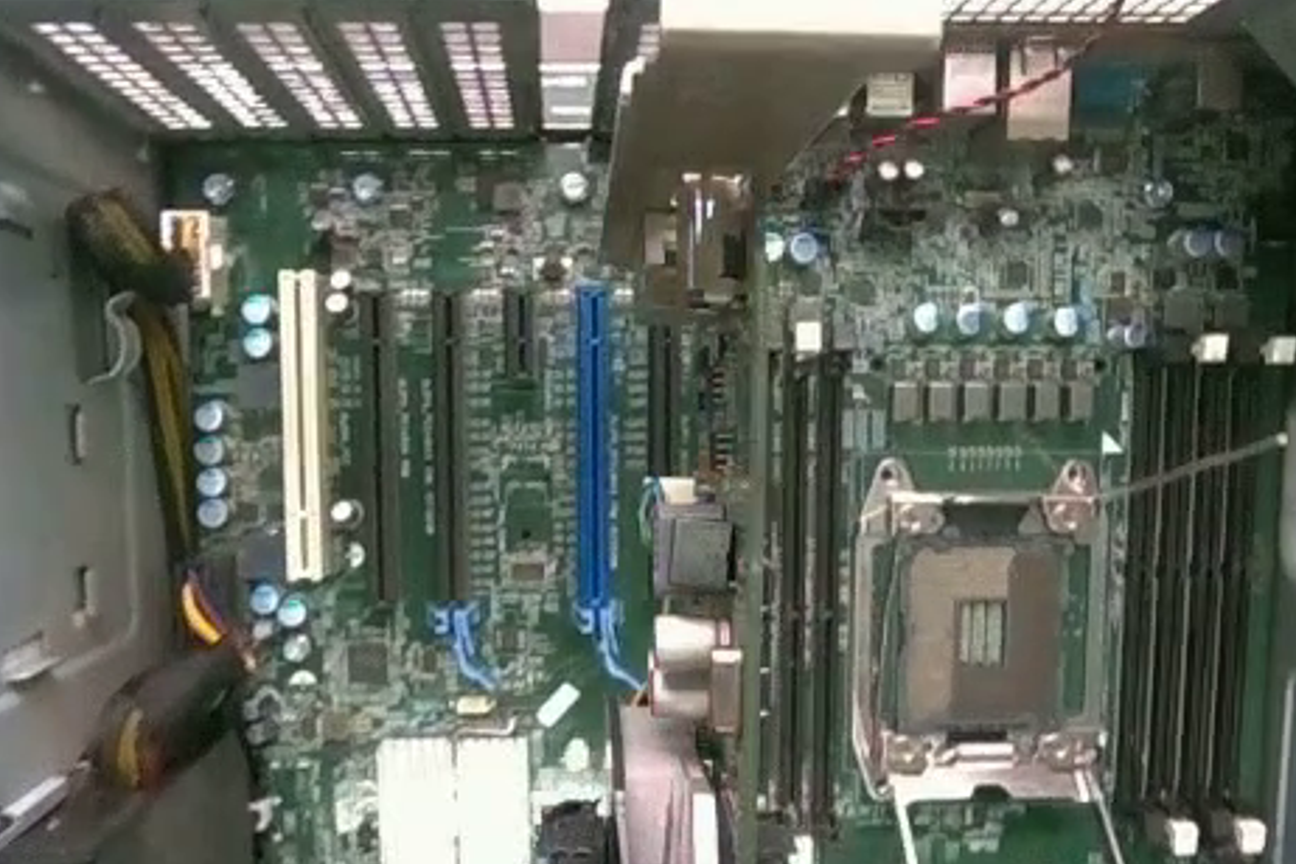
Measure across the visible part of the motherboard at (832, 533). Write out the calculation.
Physical size ≈ 32.0 cm
Edge pixels: (202, 542), (1273, 528)
Apparent size = √((1273 − 202)² + (542 − 528)²) = 1071 px
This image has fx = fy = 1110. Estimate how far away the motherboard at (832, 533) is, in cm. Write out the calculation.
Depth = focal length × physical size ÷ apparent size = 1110 × 32.0 ÷ 1071 = 33.2 cm
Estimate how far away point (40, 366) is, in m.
0.243
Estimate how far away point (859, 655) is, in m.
0.330
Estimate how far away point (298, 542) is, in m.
0.309
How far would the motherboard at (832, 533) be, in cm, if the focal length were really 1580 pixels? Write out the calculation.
Depth = focal length × physical size ÷ apparent size = 1580 × 32.0 ÷ 1071 = 47.2 cm
